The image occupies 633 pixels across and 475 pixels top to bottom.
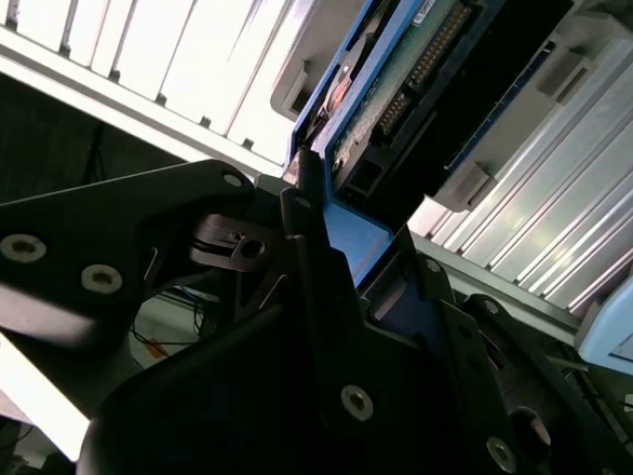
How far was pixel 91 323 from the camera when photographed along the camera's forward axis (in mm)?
64

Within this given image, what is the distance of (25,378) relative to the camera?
0.067 metres

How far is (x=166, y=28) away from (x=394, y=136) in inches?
10.74

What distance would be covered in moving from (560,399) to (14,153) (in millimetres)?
1468

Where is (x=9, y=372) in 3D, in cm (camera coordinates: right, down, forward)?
(-5.0, 2.2, 6.9)

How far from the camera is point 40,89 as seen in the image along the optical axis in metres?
0.341

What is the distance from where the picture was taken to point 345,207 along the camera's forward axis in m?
0.129

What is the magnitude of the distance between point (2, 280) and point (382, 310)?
0.305 feet

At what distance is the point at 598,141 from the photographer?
1.230ft

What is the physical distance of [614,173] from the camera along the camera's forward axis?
1.287 ft

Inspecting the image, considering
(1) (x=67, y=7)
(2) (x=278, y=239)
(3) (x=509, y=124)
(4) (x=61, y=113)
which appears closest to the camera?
(2) (x=278, y=239)

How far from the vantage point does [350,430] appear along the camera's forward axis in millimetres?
62

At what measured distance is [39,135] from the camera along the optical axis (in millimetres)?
1174

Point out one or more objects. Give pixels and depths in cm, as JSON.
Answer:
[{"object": "blue carrier bracket", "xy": [362, 241], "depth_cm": 13.4}]

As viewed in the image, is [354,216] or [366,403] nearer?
[366,403]

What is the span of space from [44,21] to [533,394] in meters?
0.392

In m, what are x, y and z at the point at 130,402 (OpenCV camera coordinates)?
(-0.025, 0.022, 0.057)

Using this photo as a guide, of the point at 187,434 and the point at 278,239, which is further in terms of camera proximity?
the point at 278,239
